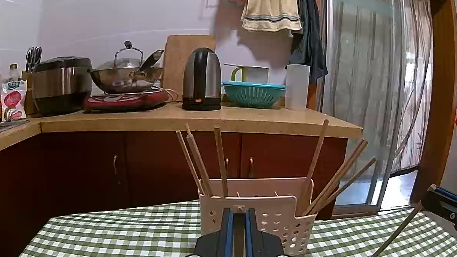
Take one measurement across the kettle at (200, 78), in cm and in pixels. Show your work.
Real span ≈ 13.8 cm
Endpoints: (183, 78), (221, 79)
Span in the image = √((221 - 183)² + (79 - 78)²) = 38 px
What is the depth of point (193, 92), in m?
0.790
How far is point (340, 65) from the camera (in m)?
1.466
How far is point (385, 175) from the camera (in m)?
1.583
